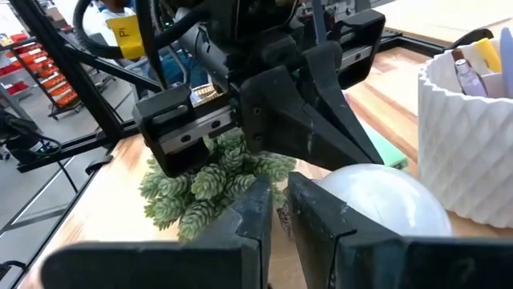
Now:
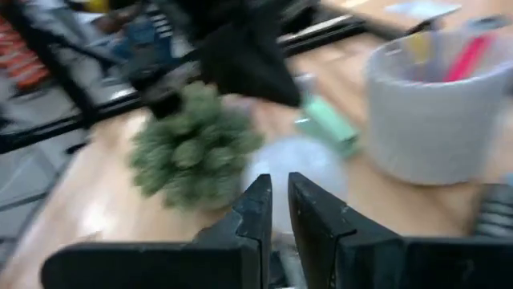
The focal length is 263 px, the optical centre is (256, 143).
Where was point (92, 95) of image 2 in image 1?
[120, 113]
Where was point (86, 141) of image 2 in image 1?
[110, 159]
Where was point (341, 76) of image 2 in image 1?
[377, 92]
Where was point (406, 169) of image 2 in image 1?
[477, 206]
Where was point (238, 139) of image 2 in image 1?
[265, 164]
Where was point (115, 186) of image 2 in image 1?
[131, 209]
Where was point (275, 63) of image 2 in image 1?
moved
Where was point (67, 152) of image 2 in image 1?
[89, 170]
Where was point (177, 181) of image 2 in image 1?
[194, 213]
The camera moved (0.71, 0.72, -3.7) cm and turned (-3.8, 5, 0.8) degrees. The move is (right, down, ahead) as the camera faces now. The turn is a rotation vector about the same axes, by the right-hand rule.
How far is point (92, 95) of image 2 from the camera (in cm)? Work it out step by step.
Match in image 1: (120, 113)
Lens distortion: small
Corrected for the turn = (120, 113) rotated by (3.8, -5, -0.8) degrees = (87, 95)
Parallax in x = 87 - 92 = -5 px, too small to triangulate
Estimated depth ≈ 63.2 cm
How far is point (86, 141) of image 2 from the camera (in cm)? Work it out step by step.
Match in image 1: (110, 159)
Lens distortion: small
Corrected for the turn = (110, 159) rotated by (3.8, -5, -0.8) degrees = (79, 144)
Parallax in x = 79 - 86 = -7 px, too small to triangulate
Estimated depth ≈ 57.8 cm
